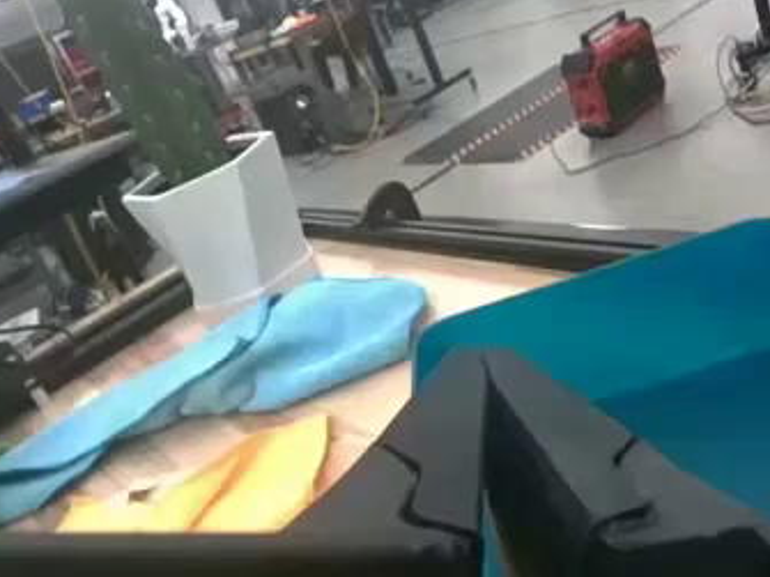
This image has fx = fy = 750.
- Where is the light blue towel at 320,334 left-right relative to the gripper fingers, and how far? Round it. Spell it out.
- Seven centimetres left
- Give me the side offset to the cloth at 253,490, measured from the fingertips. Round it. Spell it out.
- Ten centimetres left
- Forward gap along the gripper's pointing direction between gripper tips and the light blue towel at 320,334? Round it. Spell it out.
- Thirty-eight centimetres
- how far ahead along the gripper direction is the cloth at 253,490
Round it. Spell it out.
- Twenty-six centimetres
